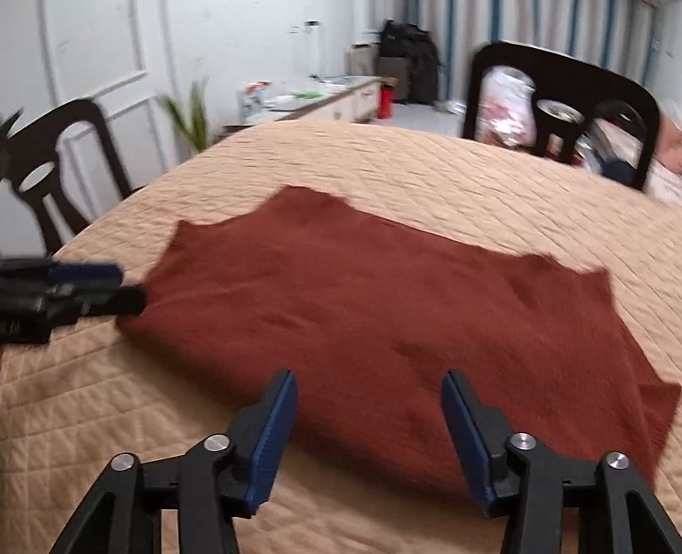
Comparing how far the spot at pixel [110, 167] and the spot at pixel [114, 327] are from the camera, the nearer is the spot at pixel [114, 327].
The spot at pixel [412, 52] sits 2946 mm from the camera.
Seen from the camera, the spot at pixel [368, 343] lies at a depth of 172 mm.
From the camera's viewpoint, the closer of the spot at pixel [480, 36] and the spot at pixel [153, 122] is the spot at pixel [153, 122].
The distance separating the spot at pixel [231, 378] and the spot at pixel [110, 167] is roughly 665 mm.
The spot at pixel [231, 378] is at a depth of 162 mm.
